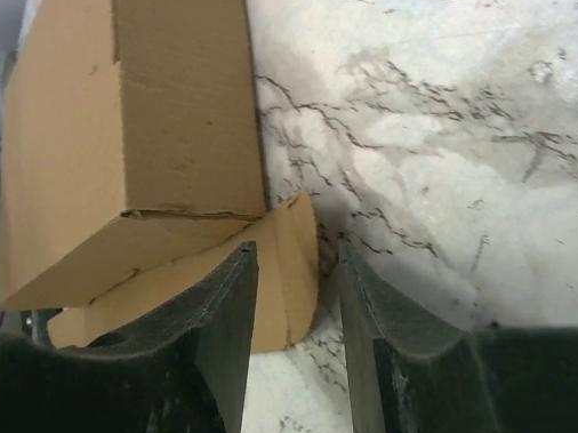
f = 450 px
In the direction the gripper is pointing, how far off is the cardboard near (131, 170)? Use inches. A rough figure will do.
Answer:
1in forward.
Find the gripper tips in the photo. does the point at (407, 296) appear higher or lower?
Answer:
In the photo, the point at (407, 296) appears lower than the gripper tips.
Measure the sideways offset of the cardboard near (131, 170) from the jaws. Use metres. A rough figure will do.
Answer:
Roughly 0.06m to the left for the cardboard near (131, 170).
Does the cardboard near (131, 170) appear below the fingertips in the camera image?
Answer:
No.
